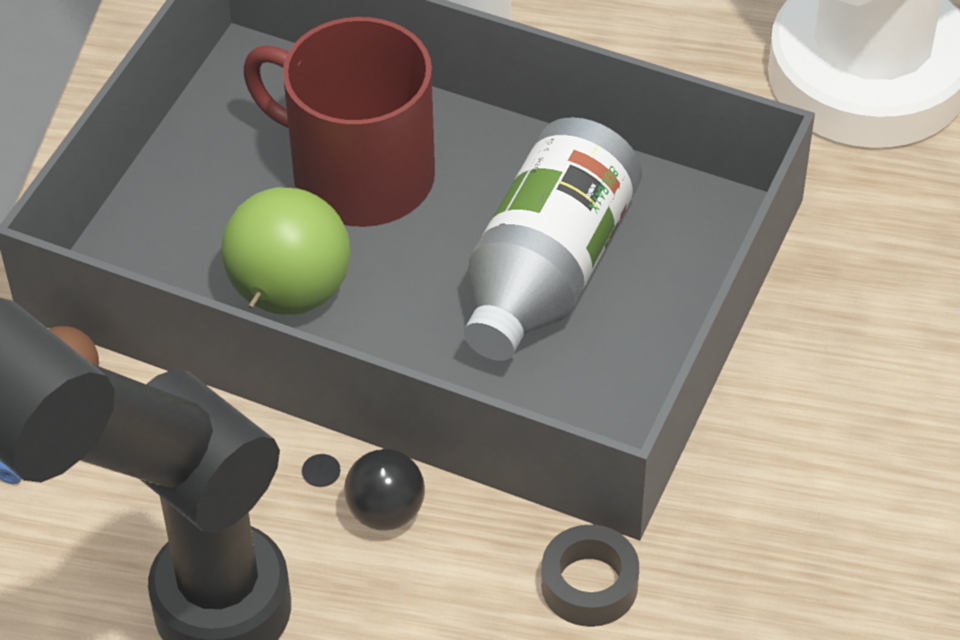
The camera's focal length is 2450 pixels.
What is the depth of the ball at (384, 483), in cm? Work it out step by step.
Physical span ≈ 4.2 cm
Edge pixels: (384, 449), (384, 530)
Span in pixels = 530 − 449 = 81 px
Depth = focal length × physical span ÷ span in pixels = 2450 × 4.2 ÷ 81 = 127.0 cm
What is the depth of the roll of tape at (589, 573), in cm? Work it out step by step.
Physical span ≈ 5.4 cm
Edge pixels: (586, 626), (593, 525)
Span in pixels = √((593 − 586)² + (626 − 525)²) = 101 px
Depth = focal length × physical span ÷ span in pixels = 2450 × 5.4 ÷ 101 = 131.0 cm
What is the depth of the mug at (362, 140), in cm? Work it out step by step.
Physical span ≈ 11.9 cm
Edge pixels: (322, 25), (390, 221)
Span in pixels = √((390 − 322)² + (221 − 25)²) = 207 px
Depth = focal length × physical span ÷ span in pixels = 2450 × 11.9 ÷ 207 = 140.8 cm
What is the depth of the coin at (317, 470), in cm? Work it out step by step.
Physical span ≈ 2.1 cm
Edge pixels: (302, 470), (340, 470)
Span in pixels = 340 − 302 = 38 px
Depth = focal length × physical span ÷ span in pixels = 2450 × 2.1 ÷ 38 = 135.4 cm
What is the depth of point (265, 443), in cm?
114.0
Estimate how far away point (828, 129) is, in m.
1.46
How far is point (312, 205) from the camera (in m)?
1.35
